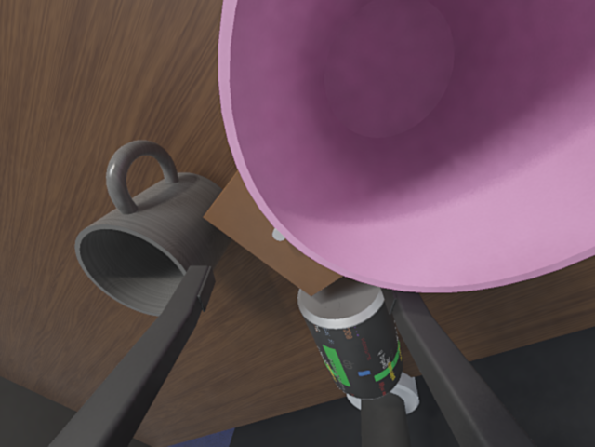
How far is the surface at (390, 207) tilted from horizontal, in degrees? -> 87
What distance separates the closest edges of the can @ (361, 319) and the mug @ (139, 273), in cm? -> 7
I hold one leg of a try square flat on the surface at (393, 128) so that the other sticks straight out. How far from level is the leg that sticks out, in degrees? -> 89
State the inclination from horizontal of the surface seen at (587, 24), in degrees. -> 87
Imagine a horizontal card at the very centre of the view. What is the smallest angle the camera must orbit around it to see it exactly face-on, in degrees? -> 35
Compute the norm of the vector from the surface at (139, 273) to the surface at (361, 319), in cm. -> 18
